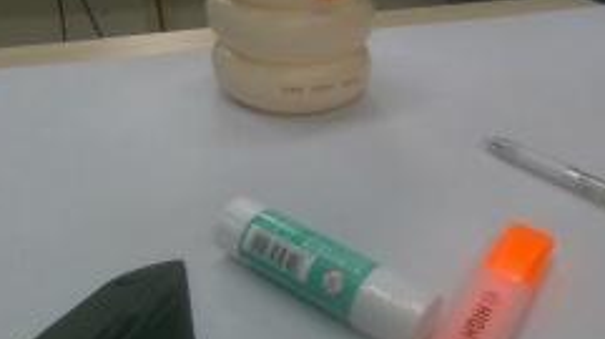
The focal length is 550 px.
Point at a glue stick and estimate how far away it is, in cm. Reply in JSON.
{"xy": [350, 285], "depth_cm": 20.4}
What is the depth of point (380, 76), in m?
0.403
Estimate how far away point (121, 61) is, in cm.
38.1
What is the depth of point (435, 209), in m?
0.282
